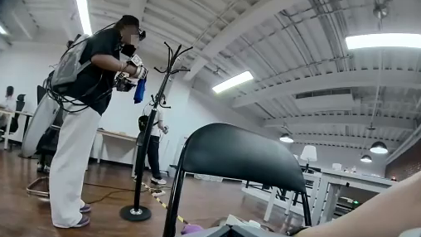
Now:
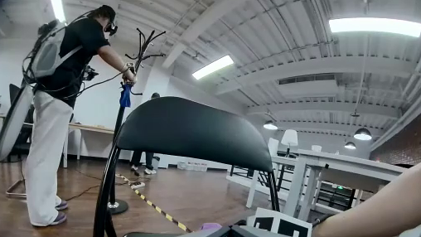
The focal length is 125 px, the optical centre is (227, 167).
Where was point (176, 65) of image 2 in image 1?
[196, 79]
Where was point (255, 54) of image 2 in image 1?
[273, 69]
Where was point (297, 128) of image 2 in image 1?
[313, 141]
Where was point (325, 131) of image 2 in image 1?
[341, 144]
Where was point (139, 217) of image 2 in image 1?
[162, 225]
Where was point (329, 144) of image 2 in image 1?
[345, 157]
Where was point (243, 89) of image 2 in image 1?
[260, 103]
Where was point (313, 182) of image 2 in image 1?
[333, 198]
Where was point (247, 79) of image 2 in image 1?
[264, 93]
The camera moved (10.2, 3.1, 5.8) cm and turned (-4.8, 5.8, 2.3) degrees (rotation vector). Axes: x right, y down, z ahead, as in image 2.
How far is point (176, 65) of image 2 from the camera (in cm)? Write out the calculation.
Same point in image 1: (196, 79)
Lens distortion: too large to triangulate
Depth by eye ≈ 279.8 cm
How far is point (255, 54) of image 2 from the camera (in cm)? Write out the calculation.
Same point in image 1: (273, 69)
Lens distortion: too large to triangulate
Depth by eye ≈ 215.8 cm
